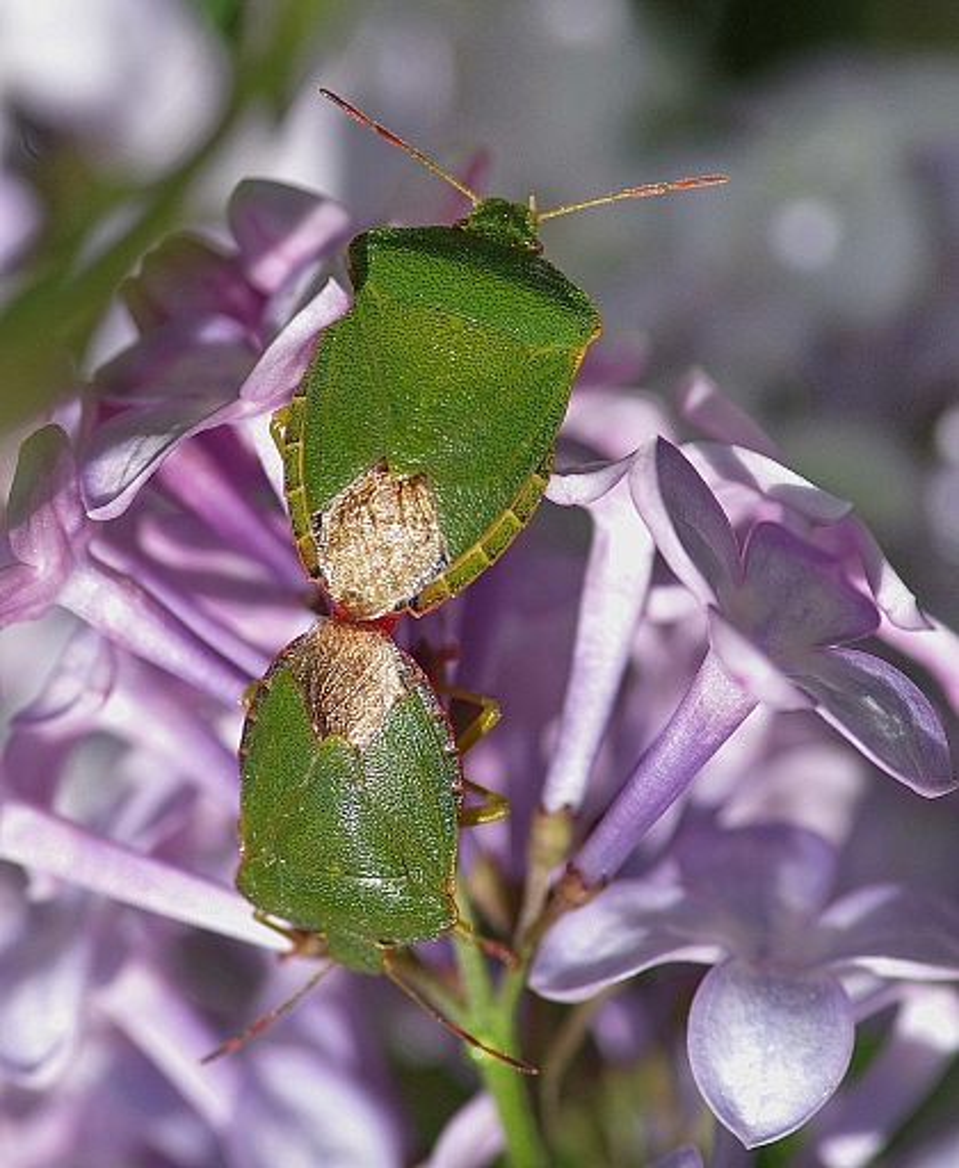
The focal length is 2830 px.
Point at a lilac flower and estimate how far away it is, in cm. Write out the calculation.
Position in the image: (759, 658)
Edge pixels: (663, 439), (909, 785)
Apparent span = √((909 - 663)² + (785 - 439)²) = 425 px
True span ≈ 1.2 cm
Distance = focal length · true span / apparent span = 2830 · 1.2 / 425 = 8.0 cm
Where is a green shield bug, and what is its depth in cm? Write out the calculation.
Position in the image: (432, 400)
Edge pixels: (350, 614), (514, 204)
Apparent span = √((514 - 350)² + (614 - 204)²) = 442 px
True span ≈ 1.3 cm
Distance = focal length · true span / apparent span = 2830 · 1.3 / 442 = 8.3 cm
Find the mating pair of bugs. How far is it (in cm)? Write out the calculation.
Position in the image: (396, 544)
Edge pixels: (238, 1043), (471, 195)
Apparent span = √((471 - 238)² + (1043 - 195)²) = 879 px
True span ≈ 2.6 cm
Distance = focal length · true span / apparent span = 2830 · 2.6 / 879 = 8.4 cm
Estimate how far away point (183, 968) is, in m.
0.103
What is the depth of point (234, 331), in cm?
9.0
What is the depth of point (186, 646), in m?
0.088
